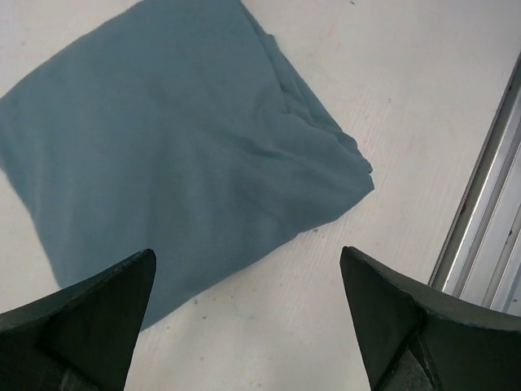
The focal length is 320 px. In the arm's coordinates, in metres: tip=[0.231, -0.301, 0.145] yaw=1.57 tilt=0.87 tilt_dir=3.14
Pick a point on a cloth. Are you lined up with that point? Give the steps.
Cloth: pixel (171, 136)
Where the gripper would land, going straight down: (253, 232)
Gap right in the image ≈ -0.067 m
Gap up in the image ≈ 0.078 m
Image right, in the arm's axes = (cos(yaw), sin(yaw)) = (cos(1.57), sin(1.57)) = (0.001, 1.000)
Image up, in the arm's axes = (-sin(yaw), cos(yaw)) = (-1.000, 0.001)
Move = gap right × image right + gap up × image up = -0.067 × (0.001, 1.000) + 0.078 × (-1.000, 0.001) = (-0.078, -0.067) m
New position = tip + move = (0.231, -0.301) + (-0.078, -0.067) = (0.153, -0.368) m
Length of the move = √((-0.078)² + (-0.067)²) = 0.103 m
Lined up (within 0.02 m)? 0.103 ≥ 0.02, so no
